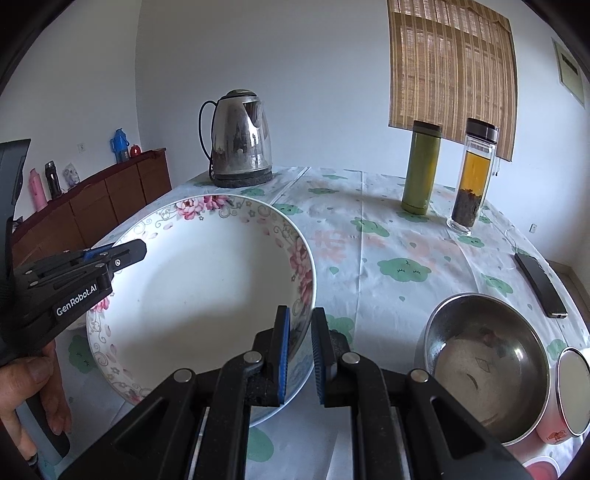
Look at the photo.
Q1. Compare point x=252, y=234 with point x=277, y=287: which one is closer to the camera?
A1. Point x=277, y=287.

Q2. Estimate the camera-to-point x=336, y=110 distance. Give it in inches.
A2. 55.9 inches.

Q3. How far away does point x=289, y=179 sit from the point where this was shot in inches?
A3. 22.1 inches.

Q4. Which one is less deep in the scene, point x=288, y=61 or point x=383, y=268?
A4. Point x=383, y=268.

